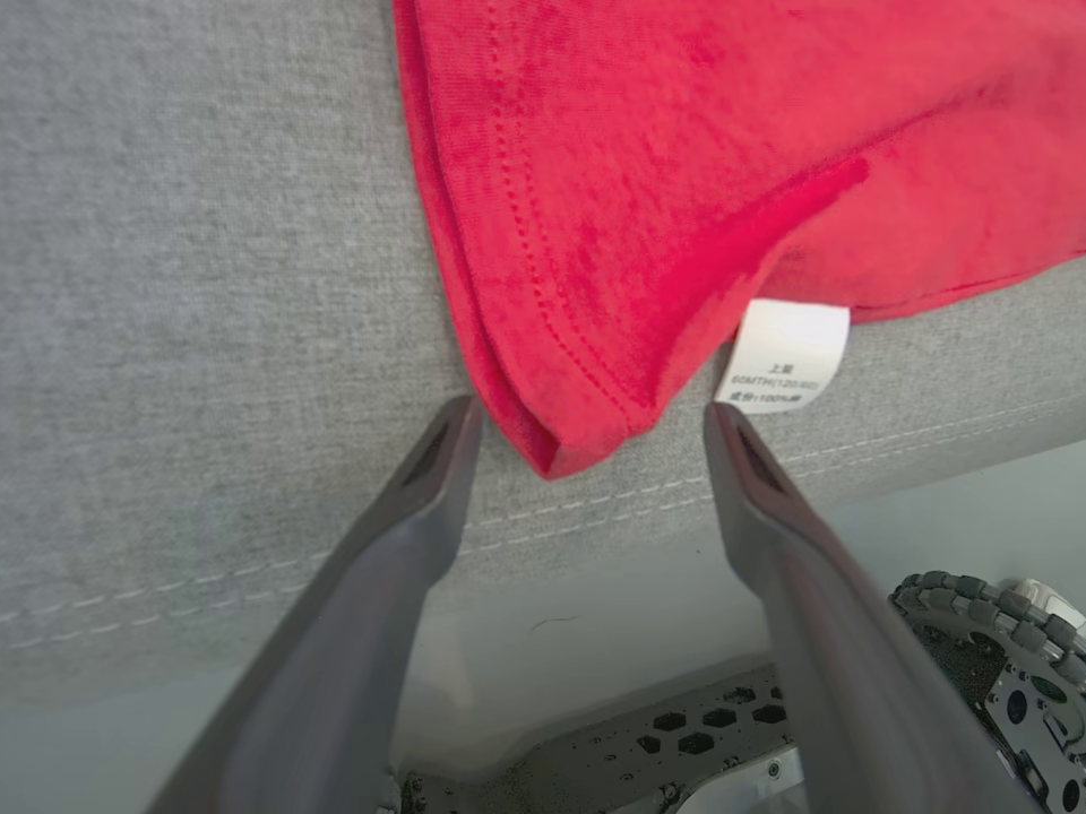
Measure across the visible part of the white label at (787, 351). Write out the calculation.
Actual size ≈ 2.8 cm
Endpoints: (764, 414), (805, 303)
Size in the image = √((805 − 764)² + (414 − 303)²) = 118 px
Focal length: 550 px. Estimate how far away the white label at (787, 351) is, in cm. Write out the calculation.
Distance from the camera = focal length × actual size / size in the image = 550 × 2.8 / 118 = 13.1 cm
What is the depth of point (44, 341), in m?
0.08
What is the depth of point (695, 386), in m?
0.12
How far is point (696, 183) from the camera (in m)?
0.11
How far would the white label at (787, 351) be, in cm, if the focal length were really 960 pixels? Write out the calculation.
Distance from the camera = focal length × actual size / size in the image = 960 × 2.8 / 118 = 22.8 cm
